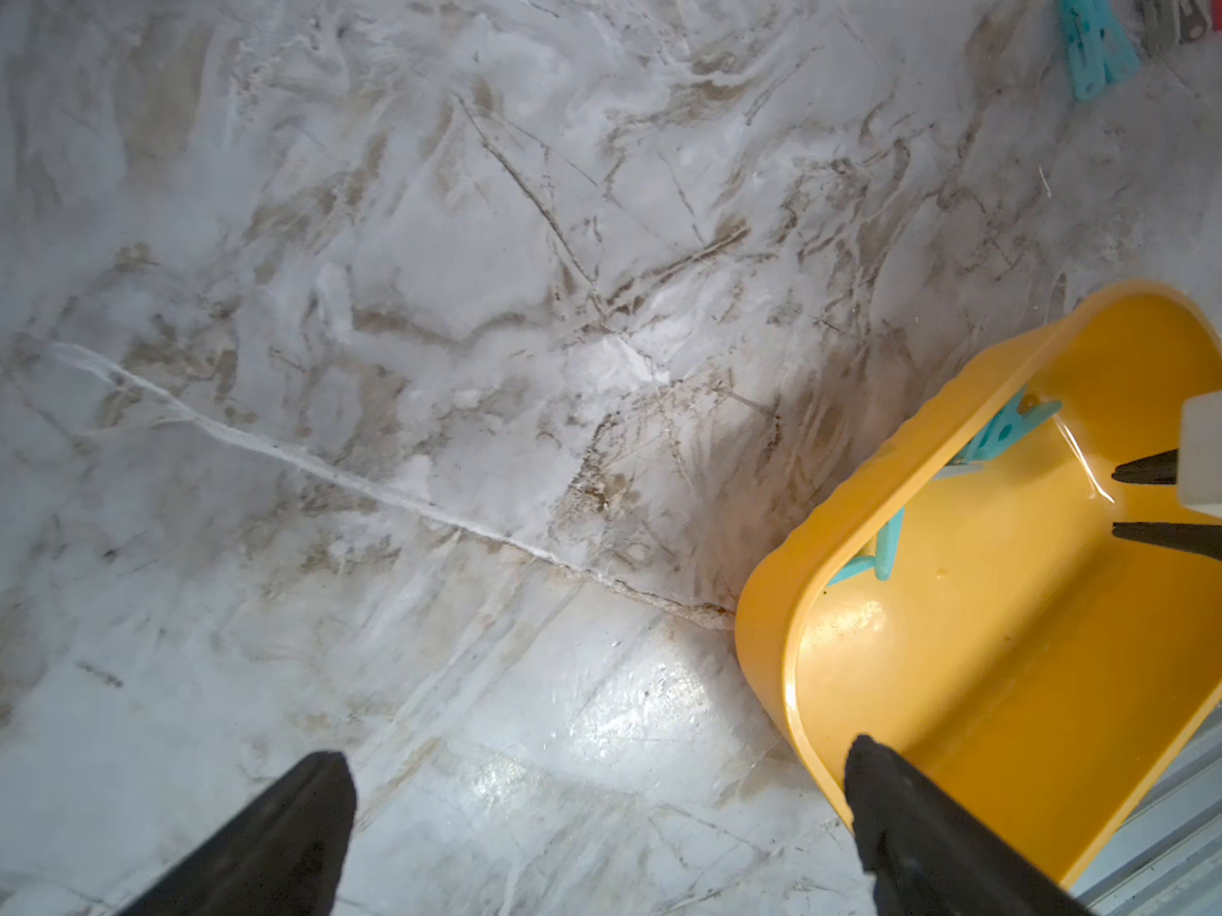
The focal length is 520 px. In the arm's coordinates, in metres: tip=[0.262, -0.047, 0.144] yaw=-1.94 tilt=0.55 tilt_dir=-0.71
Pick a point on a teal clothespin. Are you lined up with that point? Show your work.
Teal clothespin: pixel (1099, 49)
Where the gripper would land: (538, 617)
Error right in the image ≈ 0.299 m
Error up in the image ≈ 0.275 m
Image right, in the arm's axes = (cos(yaw), sin(yaw)) = (cos(-1.94), sin(-1.94)) = (-0.361, -0.933)
Image up, in the arm's axes = (-sin(yaw), cos(yaw)) = (0.933, -0.361)
Move = error right * image right + error up * image up = 0.299 * (-0.361, -0.933) + 0.275 * (0.933, -0.361) = (0.149, -0.378) m
New position = tip + move = (0.262, -0.047) + (0.149, -0.378) = (0.411, -0.425) m
Distance to move = sqrt(0.149^2 + (-0.378)^2) = 0.406 m
Lined up (within 0.02 m)? 0.406 >= 0.02, so no
